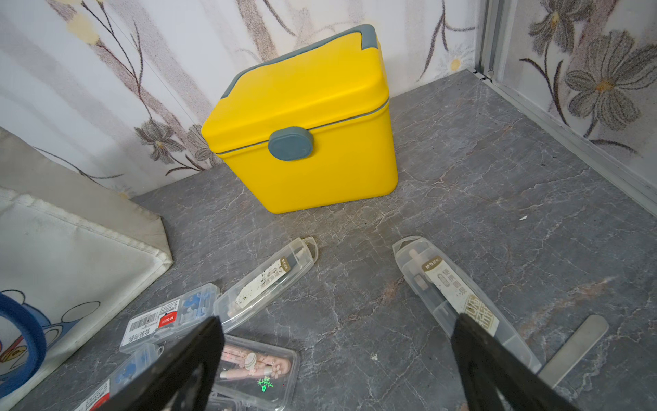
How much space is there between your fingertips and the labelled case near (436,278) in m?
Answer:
0.158 m.
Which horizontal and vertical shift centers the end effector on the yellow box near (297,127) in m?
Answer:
Left by 0.037 m, up by 0.045 m.
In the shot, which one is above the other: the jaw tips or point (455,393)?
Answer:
The jaw tips.
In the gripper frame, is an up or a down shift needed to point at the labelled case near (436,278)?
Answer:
Down.
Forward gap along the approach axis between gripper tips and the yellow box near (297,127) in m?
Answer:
0.175 m.
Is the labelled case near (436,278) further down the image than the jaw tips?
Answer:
No.
